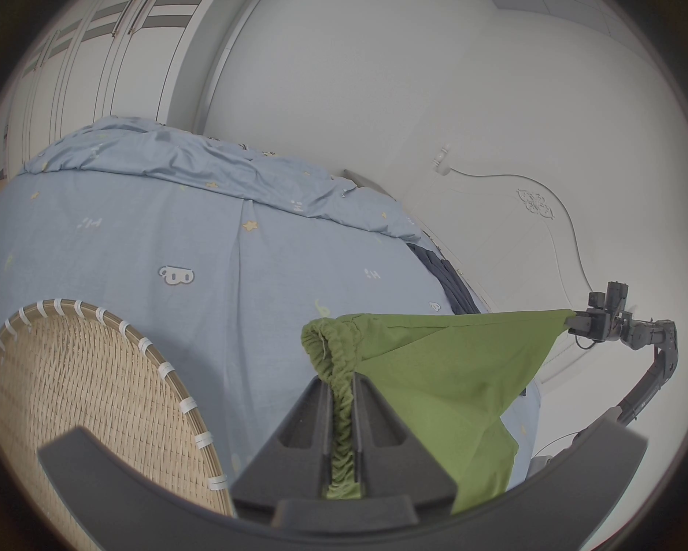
### Depth to the spot at 326,126, please.
a. 2.123 m b. 0.677 m c. 0.382 m d. 1.199 m
d

### Depth to the spot at 424,124, please.
a. 2.545 m b. 1.252 m
b

### Depth to the spot at 252,351, please.
a. 0.205 m b. 0.407 m
a

### Depth to the spot at 304,181, please.
a. 1.142 m b. 0.568 m
b

